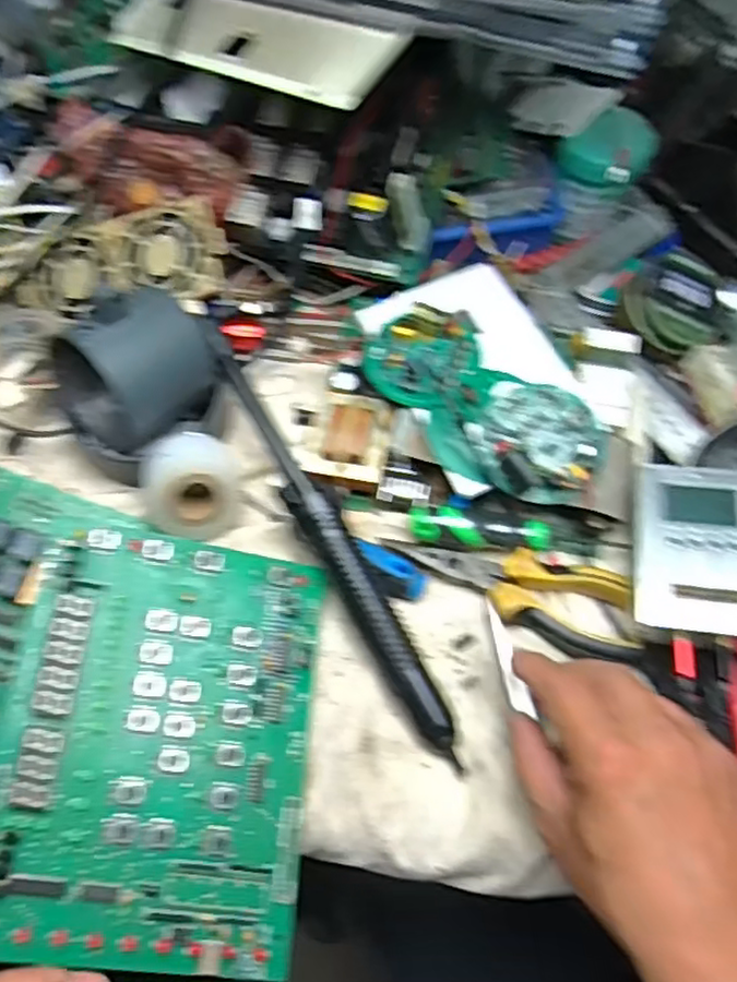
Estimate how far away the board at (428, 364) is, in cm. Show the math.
Opposite edges: (361, 357), (480, 357)
Physical span ≈ 7.4 cm
Span in pixels = 480 - 361 = 119 px
Focal length ≈ 730 px
Depth = focal length · physical span / span in pixels = 730 · 7.4 / 119 = 45.4 cm
